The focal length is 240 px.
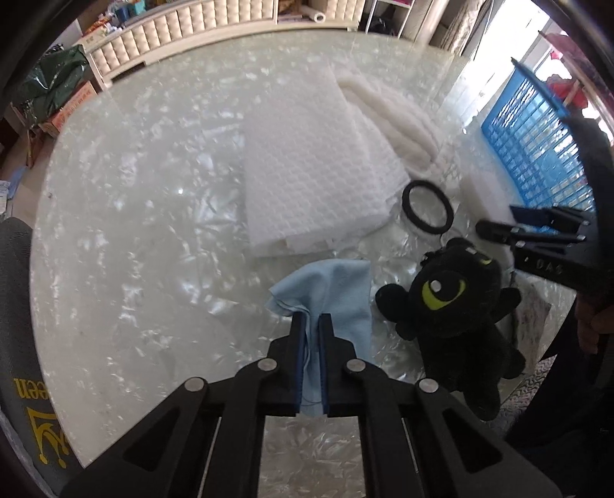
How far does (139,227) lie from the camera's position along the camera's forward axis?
137 millimetres

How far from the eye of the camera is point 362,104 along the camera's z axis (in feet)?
0.528

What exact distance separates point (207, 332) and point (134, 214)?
0.349ft

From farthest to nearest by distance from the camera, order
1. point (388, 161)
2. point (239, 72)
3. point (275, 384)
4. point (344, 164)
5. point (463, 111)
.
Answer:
point (463, 111), point (239, 72), point (388, 161), point (344, 164), point (275, 384)

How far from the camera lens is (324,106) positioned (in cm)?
10.9

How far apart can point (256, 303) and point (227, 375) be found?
0.157 ft

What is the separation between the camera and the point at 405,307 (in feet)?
0.391

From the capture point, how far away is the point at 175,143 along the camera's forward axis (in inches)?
6.25

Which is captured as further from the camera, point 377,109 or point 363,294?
point 377,109

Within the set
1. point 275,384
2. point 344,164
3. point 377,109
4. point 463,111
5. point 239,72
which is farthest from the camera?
point 463,111

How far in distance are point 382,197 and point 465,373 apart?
10.8 centimetres

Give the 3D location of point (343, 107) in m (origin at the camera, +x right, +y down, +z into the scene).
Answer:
(0.018, -0.080, 0.107)

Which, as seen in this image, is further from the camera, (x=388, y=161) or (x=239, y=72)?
(x=239, y=72)

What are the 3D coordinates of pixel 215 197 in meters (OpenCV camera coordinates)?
(-0.065, -0.041, 0.149)

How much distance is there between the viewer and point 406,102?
0.565 feet

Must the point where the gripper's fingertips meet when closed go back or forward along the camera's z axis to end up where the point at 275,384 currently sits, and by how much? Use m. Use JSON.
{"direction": "back", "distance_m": 0.066}

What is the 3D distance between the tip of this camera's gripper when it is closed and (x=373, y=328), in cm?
4.1

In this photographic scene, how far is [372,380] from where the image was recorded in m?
0.062

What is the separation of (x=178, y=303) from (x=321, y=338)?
9.4 cm

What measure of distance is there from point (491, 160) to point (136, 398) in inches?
16.01

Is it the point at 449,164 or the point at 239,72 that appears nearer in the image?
the point at 449,164

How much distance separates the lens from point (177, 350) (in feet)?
0.393

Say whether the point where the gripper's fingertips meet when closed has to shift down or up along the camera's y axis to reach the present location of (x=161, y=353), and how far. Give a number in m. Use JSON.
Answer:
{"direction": "down", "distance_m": 0.026}

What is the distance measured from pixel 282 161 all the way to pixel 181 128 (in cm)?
13.1

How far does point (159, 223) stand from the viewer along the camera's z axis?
14.0cm

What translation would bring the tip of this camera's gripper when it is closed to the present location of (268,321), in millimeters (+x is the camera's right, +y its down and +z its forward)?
(-24, 3, 1)

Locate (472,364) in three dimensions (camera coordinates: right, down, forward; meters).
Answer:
(0.090, 0.060, 0.096)
